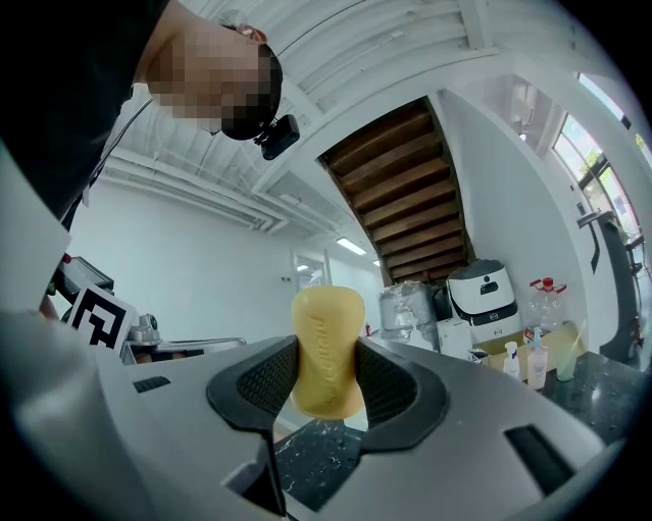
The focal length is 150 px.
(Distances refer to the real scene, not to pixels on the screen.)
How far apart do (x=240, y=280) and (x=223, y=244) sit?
1.671 feet

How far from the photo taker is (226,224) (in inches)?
71.38

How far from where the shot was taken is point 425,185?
1.451 meters

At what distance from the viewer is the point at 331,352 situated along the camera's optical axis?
9.1cm

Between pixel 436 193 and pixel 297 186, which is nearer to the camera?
pixel 436 193

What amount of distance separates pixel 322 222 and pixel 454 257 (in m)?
2.082

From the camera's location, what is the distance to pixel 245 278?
184.1 centimetres

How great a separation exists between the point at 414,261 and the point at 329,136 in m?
2.020

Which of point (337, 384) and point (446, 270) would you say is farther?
point (446, 270)

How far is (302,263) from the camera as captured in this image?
121.06 inches

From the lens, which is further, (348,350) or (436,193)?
(436,193)

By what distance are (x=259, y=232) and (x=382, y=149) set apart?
1945 millimetres

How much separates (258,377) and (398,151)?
1834 millimetres

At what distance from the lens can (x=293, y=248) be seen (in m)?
2.702

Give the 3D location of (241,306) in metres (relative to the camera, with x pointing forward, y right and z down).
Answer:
(1.687, -1.023, 0.553)

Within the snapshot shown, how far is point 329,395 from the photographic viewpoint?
0.084 meters

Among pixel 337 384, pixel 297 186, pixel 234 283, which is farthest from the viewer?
pixel 297 186

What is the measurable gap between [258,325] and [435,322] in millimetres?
1957

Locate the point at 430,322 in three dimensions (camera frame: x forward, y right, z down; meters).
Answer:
(1.152, 0.917, 0.546)

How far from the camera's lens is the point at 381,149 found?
1321mm

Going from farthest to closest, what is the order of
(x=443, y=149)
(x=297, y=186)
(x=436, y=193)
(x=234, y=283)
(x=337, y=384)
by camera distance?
(x=297, y=186) → (x=234, y=283) → (x=436, y=193) → (x=443, y=149) → (x=337, y=384)

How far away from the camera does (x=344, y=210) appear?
226.7cm

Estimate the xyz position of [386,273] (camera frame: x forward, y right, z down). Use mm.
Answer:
(2367, 962, 211)
